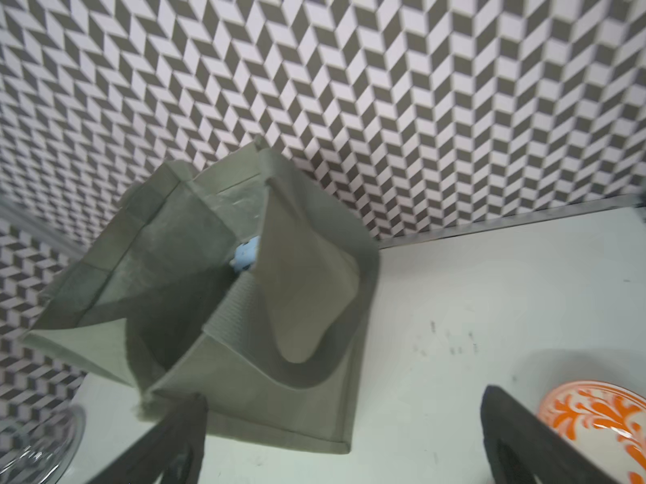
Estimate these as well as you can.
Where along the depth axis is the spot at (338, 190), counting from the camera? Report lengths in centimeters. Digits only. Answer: 48.4
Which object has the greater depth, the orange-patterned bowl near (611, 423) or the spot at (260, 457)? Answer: spot at (260, 457)
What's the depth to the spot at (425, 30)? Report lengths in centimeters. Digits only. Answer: 31.2
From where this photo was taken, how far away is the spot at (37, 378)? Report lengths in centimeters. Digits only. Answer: 61.4
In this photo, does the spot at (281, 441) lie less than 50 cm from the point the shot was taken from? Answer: yes
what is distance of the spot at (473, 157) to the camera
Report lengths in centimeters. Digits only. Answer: 41.4
